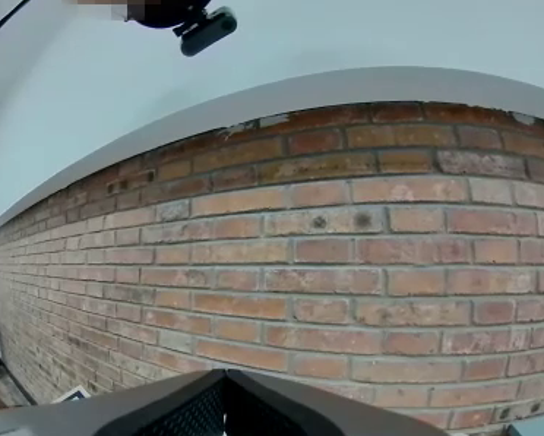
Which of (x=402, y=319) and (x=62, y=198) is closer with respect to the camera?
(x=402, y=319)

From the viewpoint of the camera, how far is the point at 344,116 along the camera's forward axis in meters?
0.465

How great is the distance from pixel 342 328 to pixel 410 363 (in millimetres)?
156

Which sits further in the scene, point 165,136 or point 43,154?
point 43,154

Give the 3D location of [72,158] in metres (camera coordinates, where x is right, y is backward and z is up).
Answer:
(-0.558, -0.489, 0.207)

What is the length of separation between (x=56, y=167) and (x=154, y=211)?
0.399 metres

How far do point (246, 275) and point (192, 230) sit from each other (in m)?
0.175

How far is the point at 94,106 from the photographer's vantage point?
1.624 ft

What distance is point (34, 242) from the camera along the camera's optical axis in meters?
0.746

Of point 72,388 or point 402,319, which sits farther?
point 72,388

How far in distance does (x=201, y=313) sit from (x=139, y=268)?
0.761ft

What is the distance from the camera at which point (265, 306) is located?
1.414 ft

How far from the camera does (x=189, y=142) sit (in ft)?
1.810

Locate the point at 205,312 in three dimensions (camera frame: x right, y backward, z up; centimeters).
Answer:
(-15.3, -46.0, -21.7)

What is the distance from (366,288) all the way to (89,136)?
2.491ft

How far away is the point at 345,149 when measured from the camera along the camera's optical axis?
0.453 meters

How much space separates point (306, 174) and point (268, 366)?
413 millimetres

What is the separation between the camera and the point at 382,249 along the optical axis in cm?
40.3

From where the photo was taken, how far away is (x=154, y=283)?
50.7 centimetres

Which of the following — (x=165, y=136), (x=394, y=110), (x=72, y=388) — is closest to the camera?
(x=394, y=110)

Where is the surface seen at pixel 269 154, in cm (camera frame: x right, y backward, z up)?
(-0.3, -49.0, 13.9)

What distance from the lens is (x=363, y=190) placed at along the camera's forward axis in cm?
43.1

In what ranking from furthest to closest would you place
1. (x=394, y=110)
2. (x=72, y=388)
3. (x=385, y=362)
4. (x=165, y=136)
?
(x=72, y=388)
(x=165, y=136)
(x=394, y=110)
(x=385, y=362)
